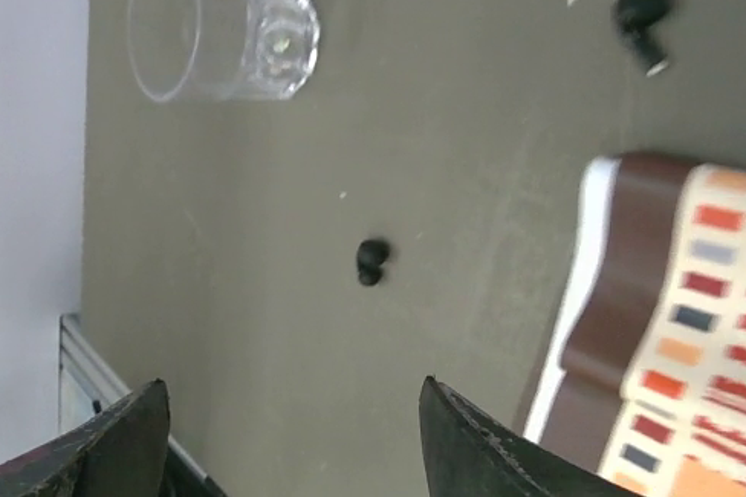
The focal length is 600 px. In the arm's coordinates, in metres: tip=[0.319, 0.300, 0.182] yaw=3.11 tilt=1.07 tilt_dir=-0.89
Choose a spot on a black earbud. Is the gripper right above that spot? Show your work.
Black earbud: pixel (641, 8)
Going straight down, the gripper lands at: (589, 326)
Offset right in the picture ≈ 0.015 m
Offset up in the picture ≈ 0.124 m
Picture right, in the arm's axes = (cos(yaw), sin(yaw)) = (cos(3.11), sin(3.11)) = (-1.000, 0.032)
Picture up, in the arm's axes = (-sin(yaw), cos(yaw)) = (-0.032, -1.000)
Move = offset right × picture right + offset up × picture up = 0.015 × (-1.000, 0.032) + 0.124 × (-0.032, -1.000) = (-0.019, -0.124) m
New position = tip + move = (0.319, 0.300) + (-0.019, -0.124) = (0.300, 0.176) m
Length of the move = √((-0.019)² + (-0.124)²) = 0.125 m
Lined up (within 0.02 m)? 0.125 ≥ 0.02, so no
